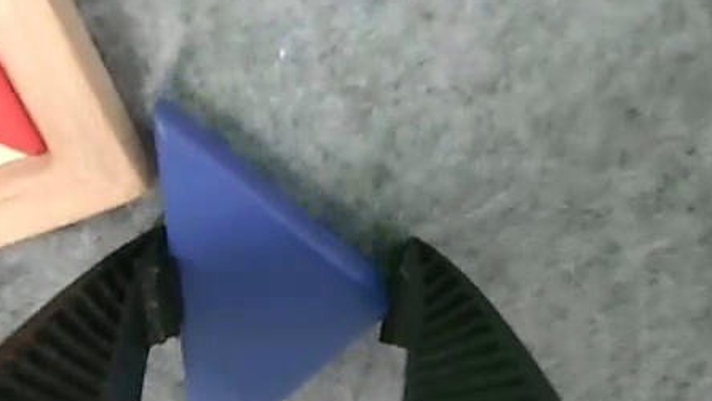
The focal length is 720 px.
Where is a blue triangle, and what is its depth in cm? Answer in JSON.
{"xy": [278, 294], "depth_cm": 11.3}
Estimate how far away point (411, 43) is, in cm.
10.6
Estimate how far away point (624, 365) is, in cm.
13.2
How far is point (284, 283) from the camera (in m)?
0.112
